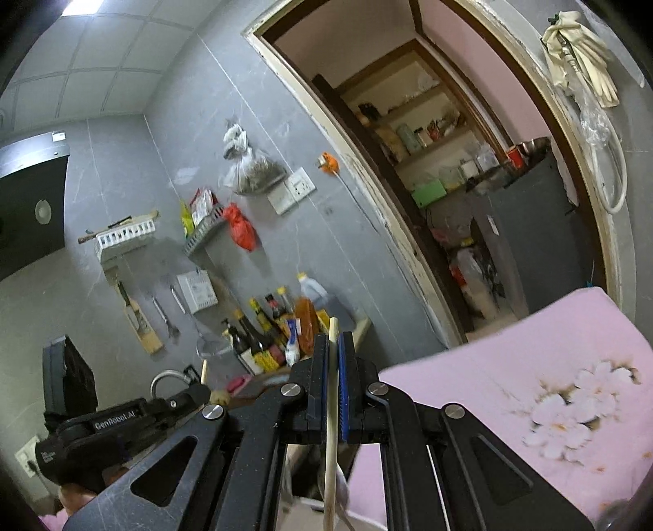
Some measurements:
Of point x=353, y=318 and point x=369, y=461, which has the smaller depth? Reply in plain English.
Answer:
The nearer one is point x=369, y=461.
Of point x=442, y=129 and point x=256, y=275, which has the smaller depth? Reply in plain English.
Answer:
The nearer one is point x=256, y=275.
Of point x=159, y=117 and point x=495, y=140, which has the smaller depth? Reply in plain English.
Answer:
The nearer one is point x=159, y=117.
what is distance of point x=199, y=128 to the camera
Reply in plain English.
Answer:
Around 84.1 centimetres.
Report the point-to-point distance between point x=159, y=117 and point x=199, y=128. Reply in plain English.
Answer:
Just about 42.2 centimetres.
